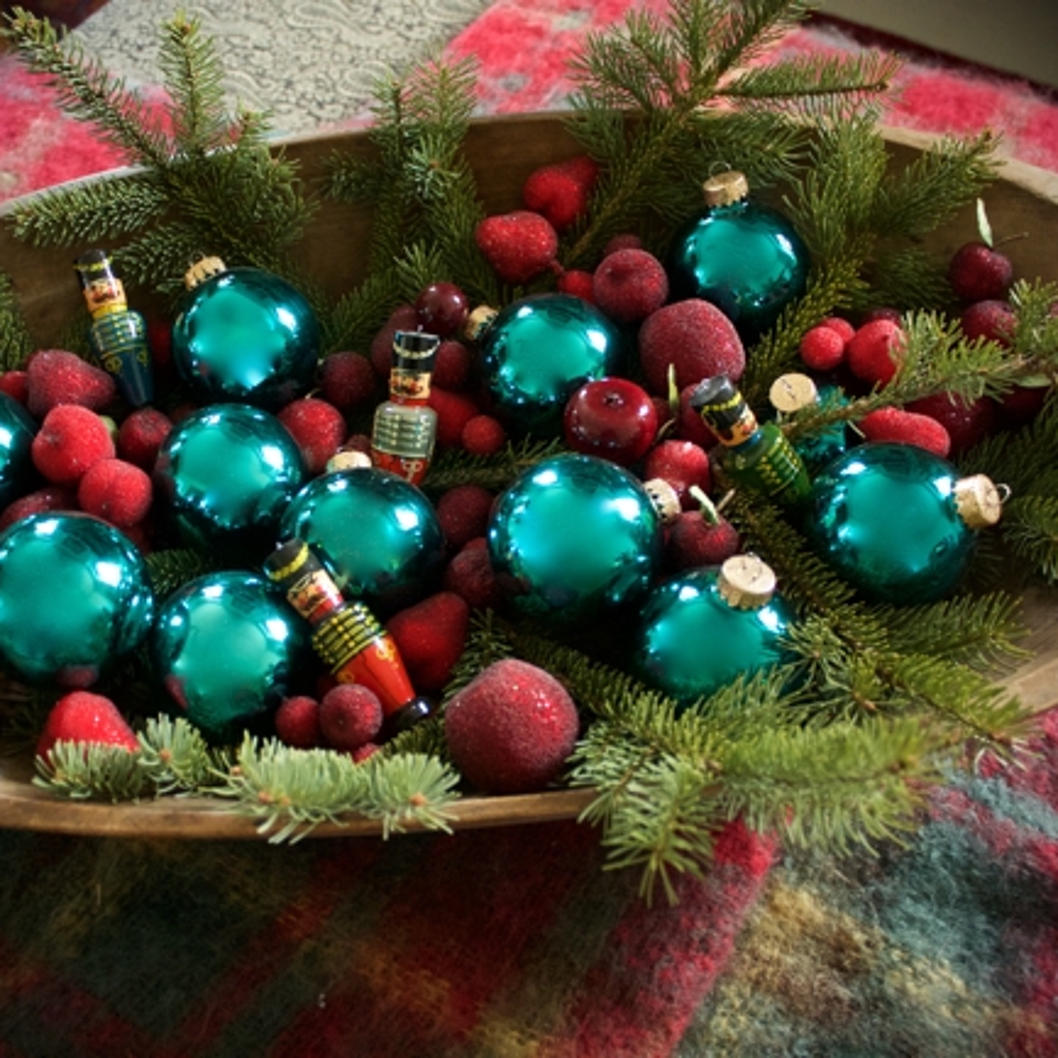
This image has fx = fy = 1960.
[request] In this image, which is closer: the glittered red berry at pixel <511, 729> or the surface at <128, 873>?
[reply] the glittered red berry at pixel <511, 729>
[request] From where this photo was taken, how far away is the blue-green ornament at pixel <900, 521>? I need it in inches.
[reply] approximately 28.0 inches
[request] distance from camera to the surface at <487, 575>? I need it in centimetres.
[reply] approximately 73.8 centimetres
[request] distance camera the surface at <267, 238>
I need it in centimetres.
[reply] approximately 85.5 centimetres
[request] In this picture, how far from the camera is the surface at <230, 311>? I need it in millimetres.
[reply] approximately 792 millimetres
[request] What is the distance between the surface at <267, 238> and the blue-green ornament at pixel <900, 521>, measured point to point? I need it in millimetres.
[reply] approximately 309 millimetres
